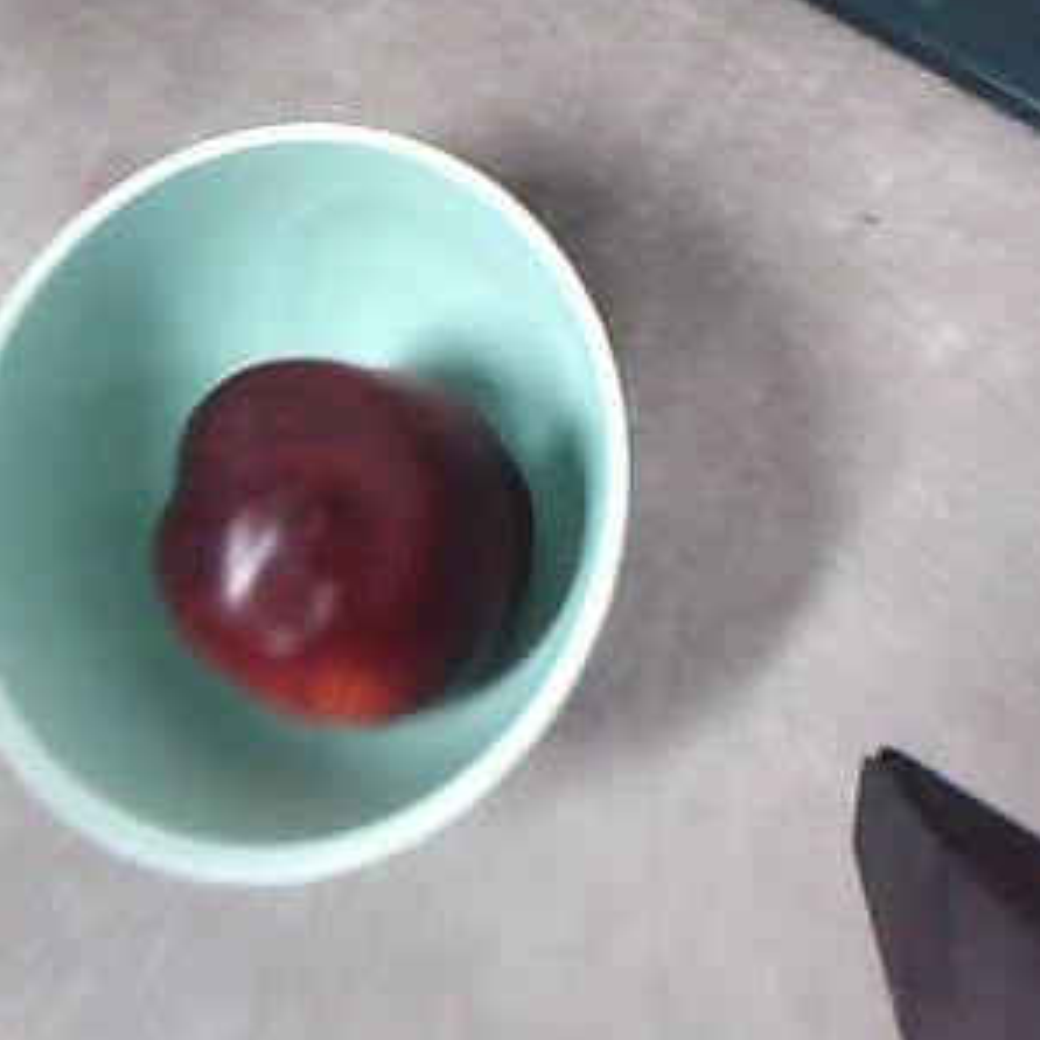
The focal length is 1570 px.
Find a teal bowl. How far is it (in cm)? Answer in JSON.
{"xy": [348, 243], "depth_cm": 28.6}
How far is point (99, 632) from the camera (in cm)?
28.9
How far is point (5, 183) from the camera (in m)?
0.350
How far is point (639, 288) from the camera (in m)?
0.294
